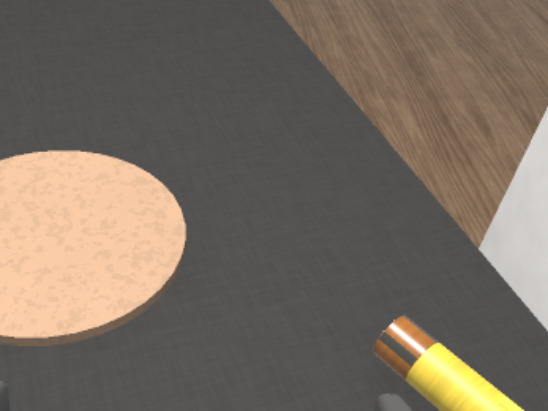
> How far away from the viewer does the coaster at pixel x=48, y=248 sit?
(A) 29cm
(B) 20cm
B
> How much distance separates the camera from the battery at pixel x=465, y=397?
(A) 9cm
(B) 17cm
B
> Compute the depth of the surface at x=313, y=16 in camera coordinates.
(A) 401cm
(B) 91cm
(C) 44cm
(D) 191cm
D
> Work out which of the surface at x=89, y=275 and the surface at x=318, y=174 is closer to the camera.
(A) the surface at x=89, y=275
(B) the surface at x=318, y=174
A
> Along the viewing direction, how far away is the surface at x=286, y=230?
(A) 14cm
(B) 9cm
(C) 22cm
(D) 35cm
C
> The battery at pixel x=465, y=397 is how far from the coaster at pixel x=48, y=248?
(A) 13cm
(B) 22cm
A
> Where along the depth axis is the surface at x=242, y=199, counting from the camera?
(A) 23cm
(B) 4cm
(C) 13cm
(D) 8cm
A
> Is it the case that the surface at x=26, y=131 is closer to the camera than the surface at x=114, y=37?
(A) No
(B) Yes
B
